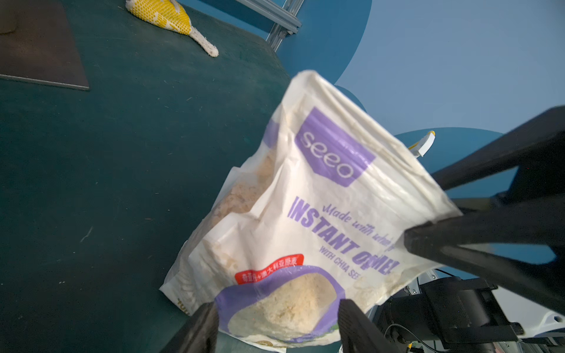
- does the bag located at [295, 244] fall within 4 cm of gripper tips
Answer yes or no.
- Yes.
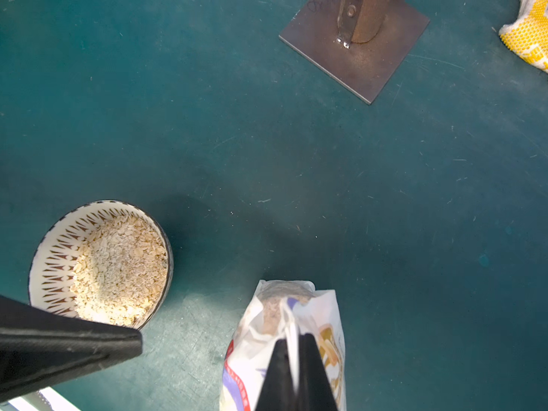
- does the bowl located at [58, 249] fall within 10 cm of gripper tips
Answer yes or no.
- No.
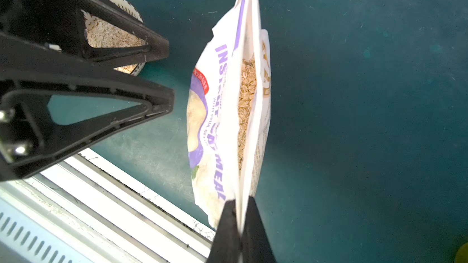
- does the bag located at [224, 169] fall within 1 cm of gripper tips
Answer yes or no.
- No.
